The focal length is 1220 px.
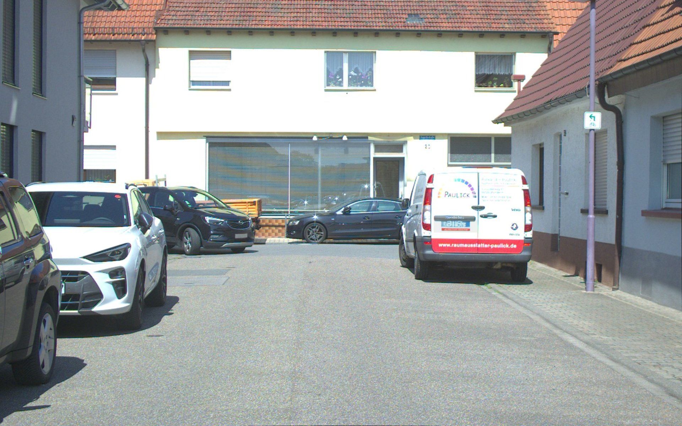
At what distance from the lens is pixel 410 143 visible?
38488mm

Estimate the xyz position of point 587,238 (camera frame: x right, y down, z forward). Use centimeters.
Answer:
(440, 53, 2153)

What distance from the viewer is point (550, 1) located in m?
39.9

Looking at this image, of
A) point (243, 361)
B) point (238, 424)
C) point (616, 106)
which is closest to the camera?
point (238, 424)

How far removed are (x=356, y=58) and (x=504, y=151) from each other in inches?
217

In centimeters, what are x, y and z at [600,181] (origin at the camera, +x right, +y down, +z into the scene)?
(451, -47, 2097)

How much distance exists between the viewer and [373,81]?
42.4 m

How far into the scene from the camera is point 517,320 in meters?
14.5

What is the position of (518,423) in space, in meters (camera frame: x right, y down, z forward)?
(1.19, 1.42, 8.08)

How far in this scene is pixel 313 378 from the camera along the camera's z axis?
9683 mm

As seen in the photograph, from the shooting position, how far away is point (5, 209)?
8.97 metres

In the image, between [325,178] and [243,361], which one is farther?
[325,178]

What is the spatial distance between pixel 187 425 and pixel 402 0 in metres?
33.2

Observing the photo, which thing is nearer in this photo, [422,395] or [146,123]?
[422,395]

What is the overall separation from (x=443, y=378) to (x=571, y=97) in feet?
41.1

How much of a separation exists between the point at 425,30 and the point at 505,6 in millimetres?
3400

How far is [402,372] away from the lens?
10216 mm

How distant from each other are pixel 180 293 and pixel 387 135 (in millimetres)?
21099

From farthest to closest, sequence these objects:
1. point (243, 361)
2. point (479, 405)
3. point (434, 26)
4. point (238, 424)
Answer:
point (434, 26) > point (243, 361) > point (479, 405) > point (238, 424)

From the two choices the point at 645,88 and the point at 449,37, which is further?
the point at 449,37

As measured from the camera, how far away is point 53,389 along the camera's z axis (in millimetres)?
9242

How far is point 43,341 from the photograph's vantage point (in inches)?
354

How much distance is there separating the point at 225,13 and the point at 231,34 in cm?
120
